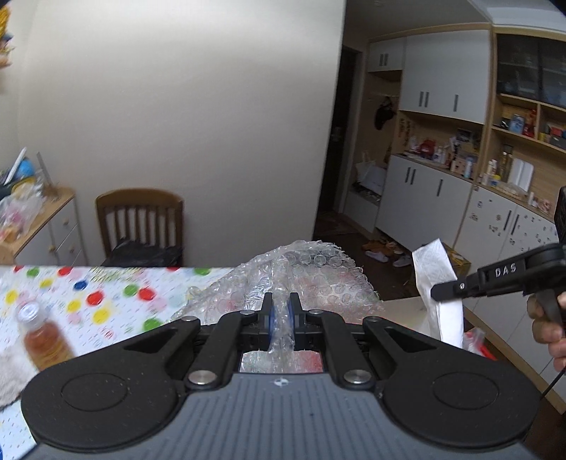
> What is the distance between the camera and the point at (171, 210)?
108.8 cm.
> How far away does the point at (134, 117) sit from the point where this was shot?
Around 91.5 cm.
> camera to the point at (391, 231) distance pls
Estimated at 237.1 cm.
> I'd like to know the distance between the point at (88, 223) and the point at (196, 44).
Just about 94.9 cm.
> Say whether the point at (88, 223) sits closer to the lens than the point at (341, 326) does.
nope
> how far is the point at (391, 231) from the point at (171, 210) in real life
About 200.1 cm, straight-line.
> How far is the point at (196, 44) from where the picture was taken?
Estimated at 86.5 cm.
